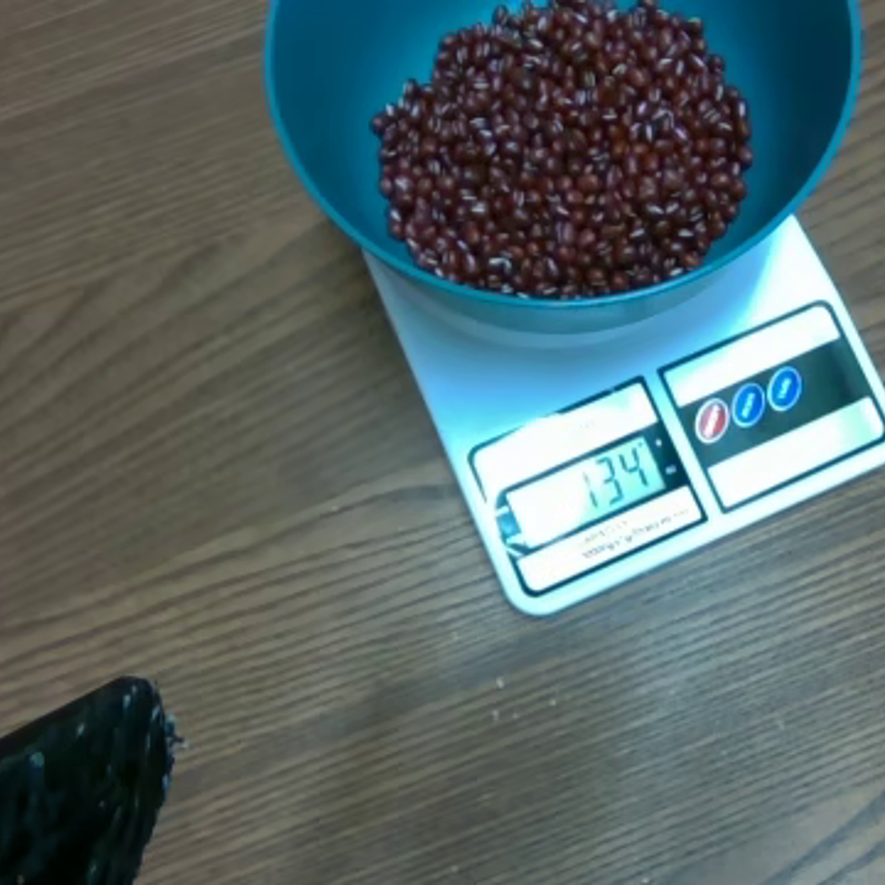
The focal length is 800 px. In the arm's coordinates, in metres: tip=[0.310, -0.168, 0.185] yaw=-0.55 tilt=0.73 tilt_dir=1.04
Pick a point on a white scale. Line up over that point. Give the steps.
White scale: pixel (640, 433)
Where the gripper would land: (562, 688)
Error right in the picture: about 0.026 m
Error up in the picture: about 0.086 m
Picture right, in the arm's axes = (cos(yaw), sin(yaw)) = (cos(-0.55), sin(-0.55)) = (0.853, -0.523)
Picture up, in the arm's axes = (-sin(yaw), cos(yaw)) = (0.523, 0.853)
Move = error right * picture right + error up * picture up = 0.026 * (0.853, -0.523) + 0.086 * (0.523, 0.853) = (0.067, 0.060) m
Goal = tip + move = (0.310, -0.168) + (0.067, 0.060) = (0.377, -0.108) m
Distance to move = sqrt(0.067^2 + 0.060^2) = 0.090 m
Lined up before the move (within 0.02 m)? 0.090 >= 0.02, so no
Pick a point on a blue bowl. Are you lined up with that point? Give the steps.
Blue bowl: pixel (350, 47)
Where the gripper would land: (562, 688)
Error right in the picture: about -0.071 m
Error up in the picture: about 0.200 m
Picture right, in the arm's axes = (cos(yaw), sin(yaw)) = (cos(-0.55), sin(-0.55)) = (0.853, -0.523)
Picture up, in the arm's axes = (-sin(yaw), cos(yaw)) = (0.523, 0.853)
Move = error right * picture right + error up * picture up = -0.071 * (0.853, -0.523) + 0.200 * (0.523, 0.853) = (0.044, 0.208) m
Goal = tip + move = (0.310, -0.168) + (0.044, 0.208) = (0.354, 0.040) m
Distance to move = sqrt(0.044^2 + 0.208^2) = 0.213 m
Lined up (within 0.02 m)? 0.213 >= 0.02, so no
